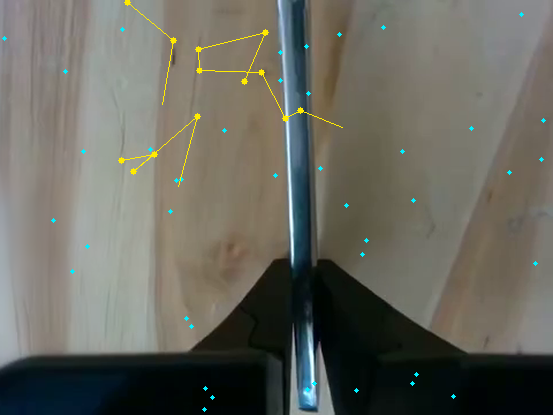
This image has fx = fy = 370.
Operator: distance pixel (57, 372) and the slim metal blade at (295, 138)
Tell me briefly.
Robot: 62 mm
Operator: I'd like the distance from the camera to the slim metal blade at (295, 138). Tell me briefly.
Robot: It's roughly 83 mm from the lens.
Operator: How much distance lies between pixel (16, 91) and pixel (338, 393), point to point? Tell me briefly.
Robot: Best guess: 99 mm.
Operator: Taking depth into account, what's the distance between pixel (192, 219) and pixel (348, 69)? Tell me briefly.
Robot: Roughly 50 mm in a straight line.
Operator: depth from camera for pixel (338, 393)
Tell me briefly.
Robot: I'd estimate 79 mm.
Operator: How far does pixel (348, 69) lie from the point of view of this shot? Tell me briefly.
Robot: It's about 78 mm away.
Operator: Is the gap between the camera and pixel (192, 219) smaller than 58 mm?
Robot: no
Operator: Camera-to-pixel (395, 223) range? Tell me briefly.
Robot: That's 91 mm.
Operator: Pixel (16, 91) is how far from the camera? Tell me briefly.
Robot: The depth is 84 mm.
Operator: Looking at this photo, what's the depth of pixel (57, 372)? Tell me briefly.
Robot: I'd estimate 35 mm.
